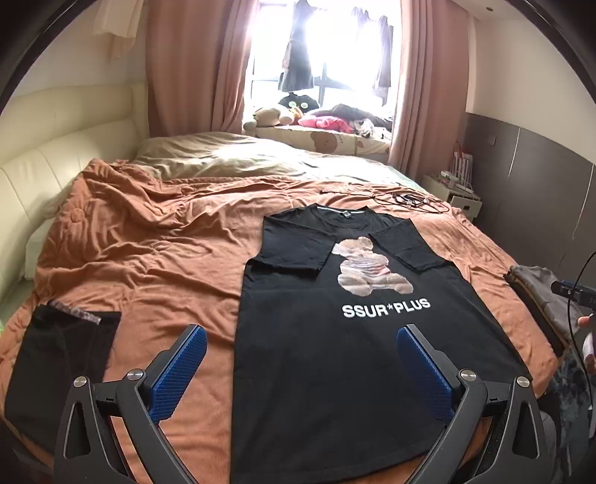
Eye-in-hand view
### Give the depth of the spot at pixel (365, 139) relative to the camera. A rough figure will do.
approximately 155cm

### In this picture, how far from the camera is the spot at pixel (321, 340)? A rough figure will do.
approximately 35cm

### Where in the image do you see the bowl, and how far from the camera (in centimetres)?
not visible

